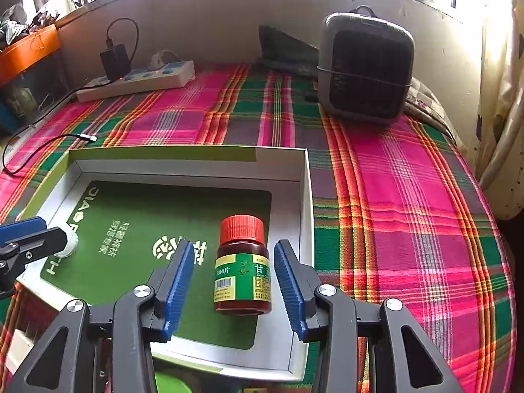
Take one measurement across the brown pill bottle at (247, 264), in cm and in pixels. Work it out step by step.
Real size ≈ 2.9 cm
Edges: (215, 266), (268, 263)
Size in pixels = √((268 - 215)² + (266 - 263)²) = 53 px
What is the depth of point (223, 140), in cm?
24.3
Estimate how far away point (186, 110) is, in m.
0.283
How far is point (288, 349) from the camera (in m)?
0.108
